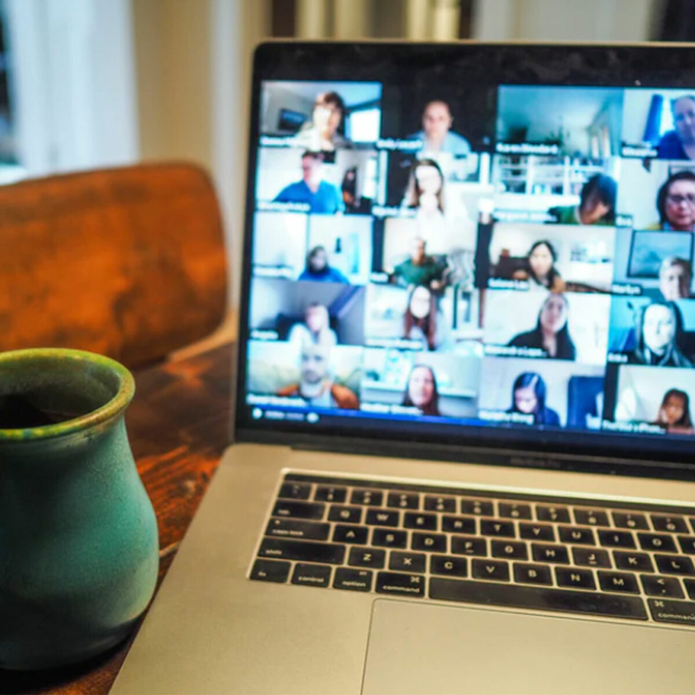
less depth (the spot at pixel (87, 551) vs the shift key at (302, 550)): The spot at pixel (87, 551).
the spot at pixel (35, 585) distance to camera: 46.3 cm.
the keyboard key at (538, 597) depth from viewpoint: 51.5 cm.
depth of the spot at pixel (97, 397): 49.6 cm.
